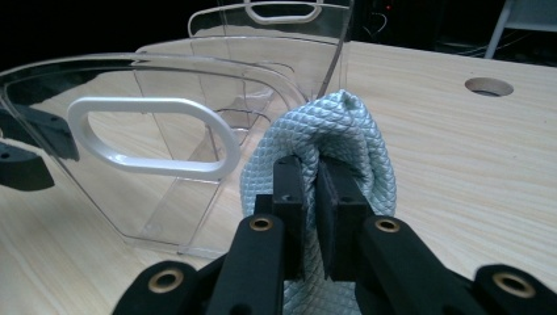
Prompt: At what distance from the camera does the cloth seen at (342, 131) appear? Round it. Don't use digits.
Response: nine centimetres

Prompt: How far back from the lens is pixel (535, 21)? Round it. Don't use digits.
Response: one hundred forty-eight centimetres

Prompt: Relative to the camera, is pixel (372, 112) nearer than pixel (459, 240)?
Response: no

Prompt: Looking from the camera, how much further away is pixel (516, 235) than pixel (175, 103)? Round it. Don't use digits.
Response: six centimetres

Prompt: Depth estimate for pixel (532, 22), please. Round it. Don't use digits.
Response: one hundred forty-nine centimetres

